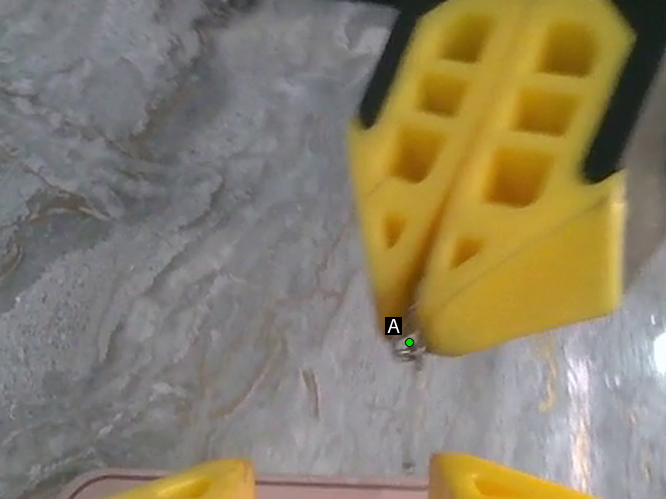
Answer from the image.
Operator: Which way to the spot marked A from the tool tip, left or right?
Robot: right
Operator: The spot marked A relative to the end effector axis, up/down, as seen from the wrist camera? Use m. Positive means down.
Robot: -0.002
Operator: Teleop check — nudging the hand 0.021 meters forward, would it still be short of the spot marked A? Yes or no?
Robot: Yes
